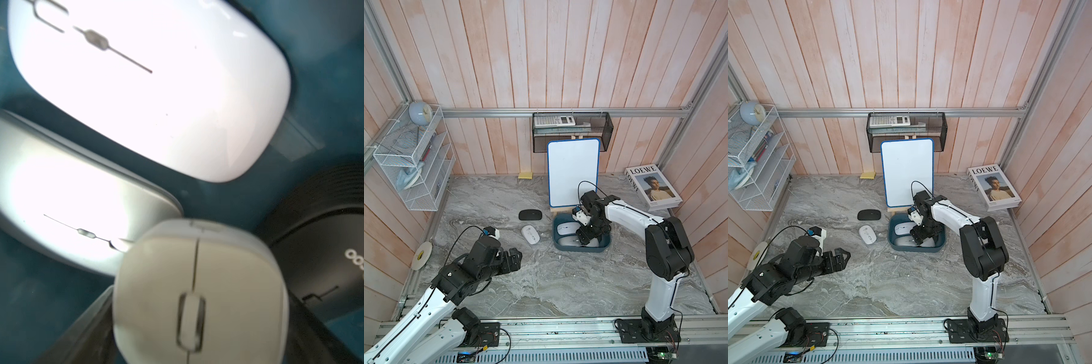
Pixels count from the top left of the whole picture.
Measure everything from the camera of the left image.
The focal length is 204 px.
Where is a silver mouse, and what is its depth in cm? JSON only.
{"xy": [45, 189], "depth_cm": 8.9}
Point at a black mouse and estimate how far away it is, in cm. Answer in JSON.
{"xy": [345, 253], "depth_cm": 8.4}
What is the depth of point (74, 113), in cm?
8.0
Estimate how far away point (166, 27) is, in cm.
6.5
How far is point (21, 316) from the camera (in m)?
0.095
